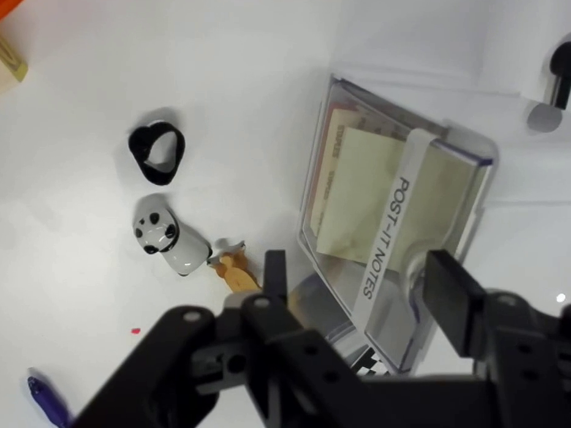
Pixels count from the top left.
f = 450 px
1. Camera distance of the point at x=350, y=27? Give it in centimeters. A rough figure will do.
25 cm
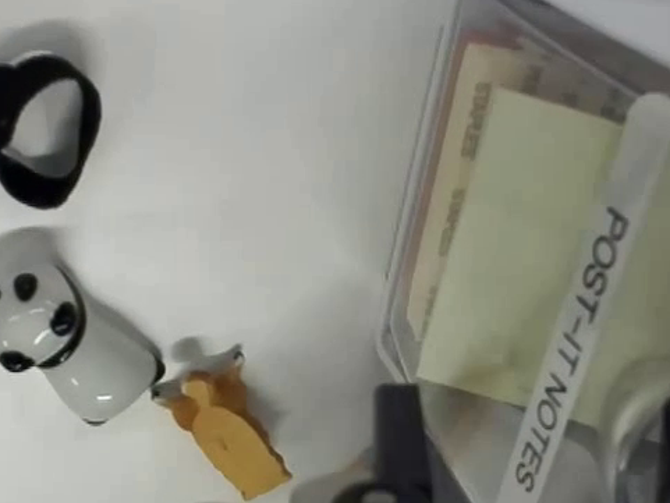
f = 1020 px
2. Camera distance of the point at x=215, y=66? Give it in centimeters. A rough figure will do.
25 cm
